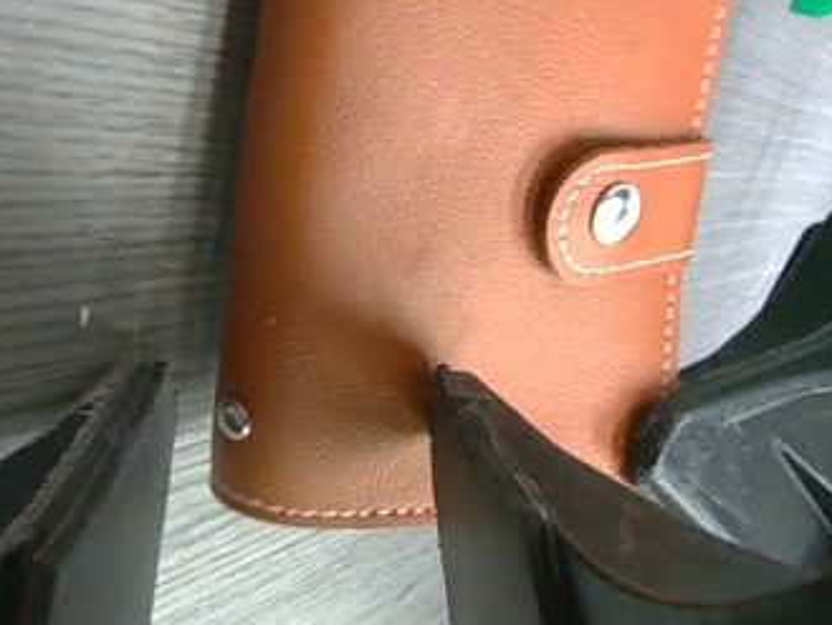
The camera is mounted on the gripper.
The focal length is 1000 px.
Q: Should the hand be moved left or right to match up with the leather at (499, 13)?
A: right
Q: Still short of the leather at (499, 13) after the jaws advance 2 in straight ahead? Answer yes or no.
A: no
